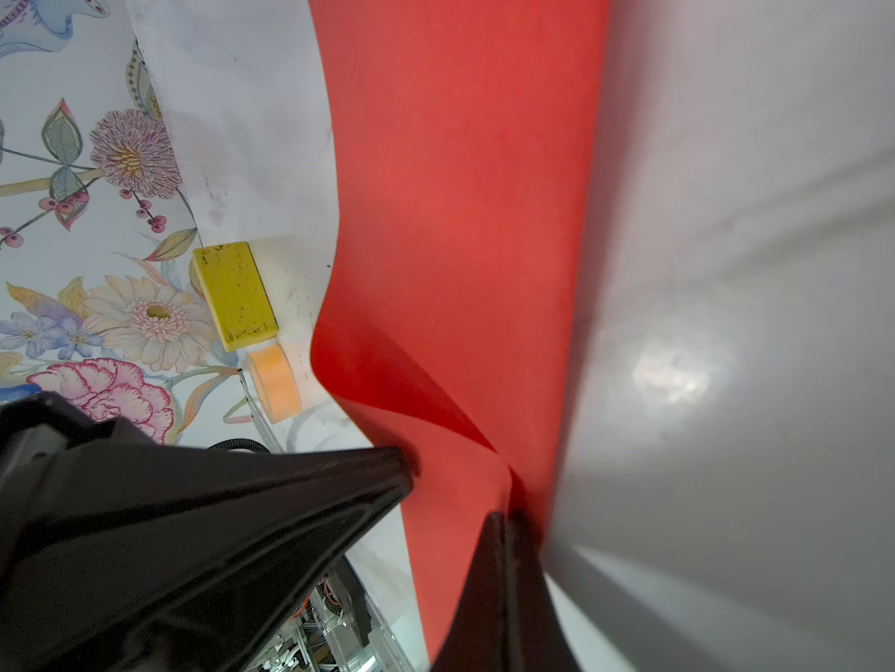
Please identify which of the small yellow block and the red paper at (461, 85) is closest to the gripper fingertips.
the red paper
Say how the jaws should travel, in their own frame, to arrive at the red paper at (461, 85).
0.5 cm to the left, 9.2 cm up, 0.8 cm forward
